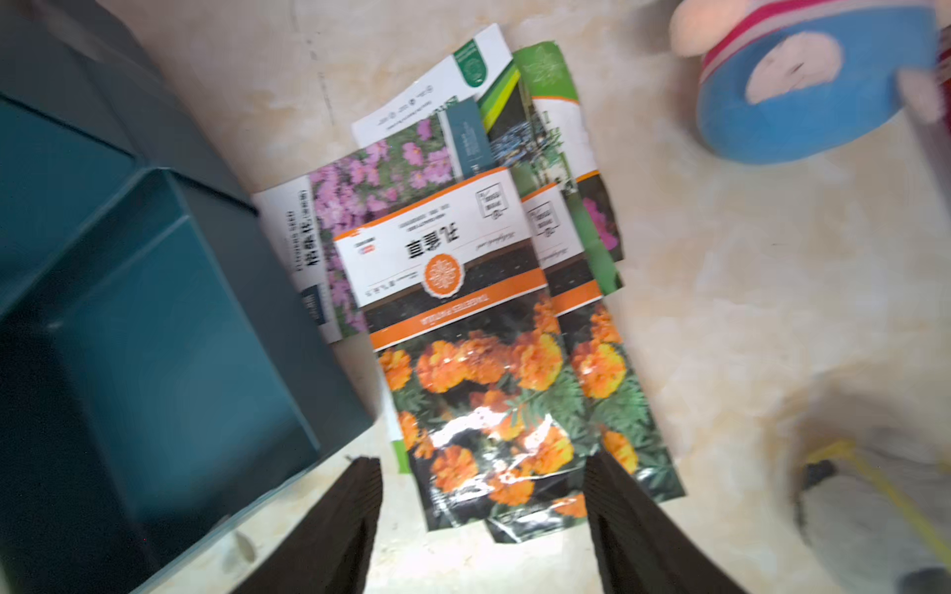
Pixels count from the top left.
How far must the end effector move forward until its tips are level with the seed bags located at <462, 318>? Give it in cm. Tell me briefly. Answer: Roughly 10.0cm ahead of the tips.
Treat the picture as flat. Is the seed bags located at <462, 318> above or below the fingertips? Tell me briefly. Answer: In the picture, the seed bags located at <462, 318> is above the fingertips.
